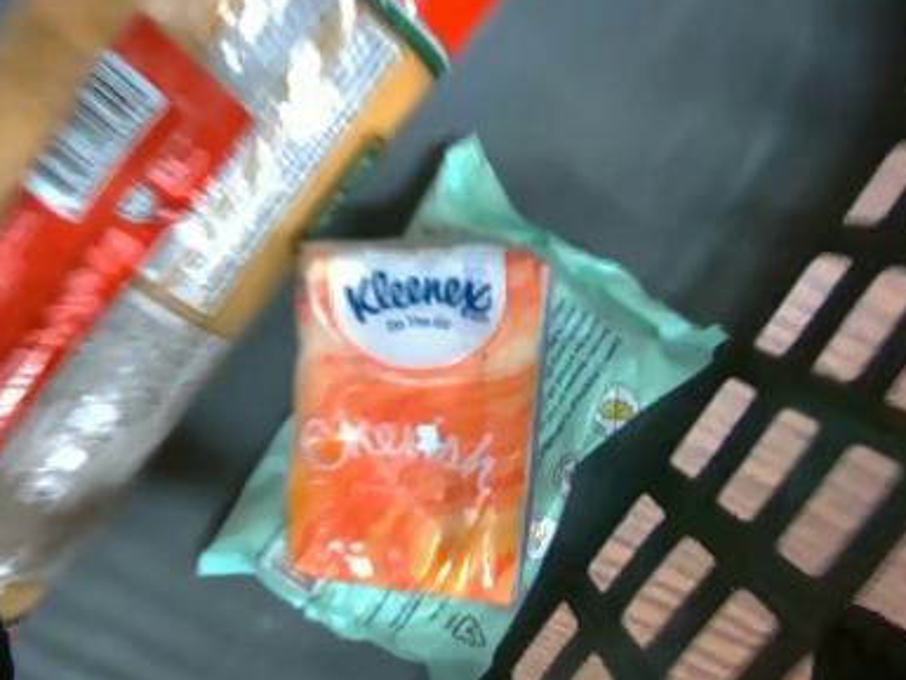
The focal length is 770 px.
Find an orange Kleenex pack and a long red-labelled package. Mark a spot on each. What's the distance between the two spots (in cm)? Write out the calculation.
Orange Kleenex pack: at (420, 422), depth ~ 16.0 cm
Long red-labelled package: at (90, 257), depth ~ 15.8 cm
Gap across the image ~ 7.7 cm
Depth gap = 16.0 - 15.8 = 0.2 cm
Total distance = sqrt(gap across the image**2 + depth gap**2) = sqrt(7.7**2 + 0.2**2) = 7.7 cm
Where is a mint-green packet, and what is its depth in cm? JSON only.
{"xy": [620, 337], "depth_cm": 18.3}
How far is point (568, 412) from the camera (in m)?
0.180
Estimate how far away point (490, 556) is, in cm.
16.2
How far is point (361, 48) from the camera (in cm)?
15.4
